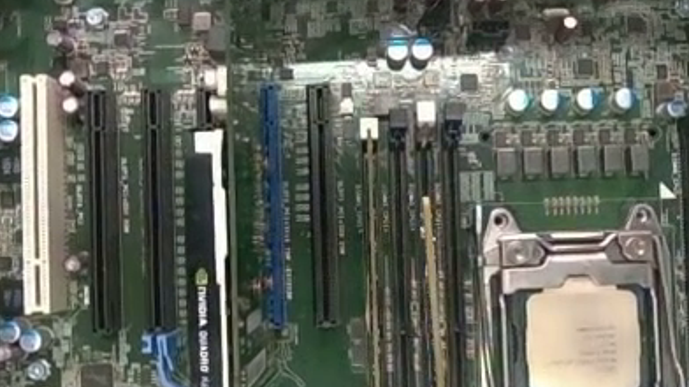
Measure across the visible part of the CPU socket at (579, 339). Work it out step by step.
Physical size ≈ 7.5 cm
Endpoints: (479, 342), (674, 337)
Size in the image = √((674 - 479)² + (342 - 337)²) = 195 px
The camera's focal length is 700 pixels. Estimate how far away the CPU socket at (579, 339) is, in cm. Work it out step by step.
Depth = focal length × physical size / size in the image = 700 × 7.5 / 195 = 26.9 cm
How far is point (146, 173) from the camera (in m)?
0.26
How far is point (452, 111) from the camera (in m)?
0.25
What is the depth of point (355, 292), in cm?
26.4
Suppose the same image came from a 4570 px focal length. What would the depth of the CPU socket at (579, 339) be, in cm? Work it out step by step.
Depth = focal length × physical size / size in the image = 4570 × 7.5 / 195 = 175.8 cm
